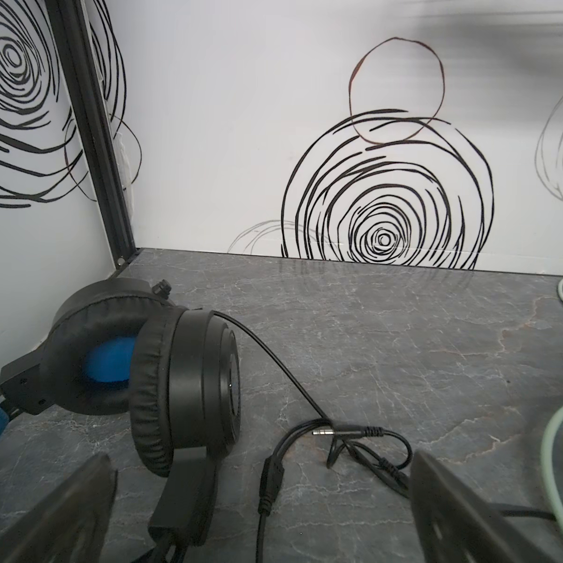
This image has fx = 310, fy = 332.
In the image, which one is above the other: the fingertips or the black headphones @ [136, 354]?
the black headphones @ [136, 354]
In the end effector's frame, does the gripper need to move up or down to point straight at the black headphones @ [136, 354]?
down
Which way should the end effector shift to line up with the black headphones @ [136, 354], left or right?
left
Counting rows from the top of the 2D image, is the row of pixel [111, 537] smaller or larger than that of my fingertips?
larger
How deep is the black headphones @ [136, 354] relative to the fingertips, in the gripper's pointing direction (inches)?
3.3
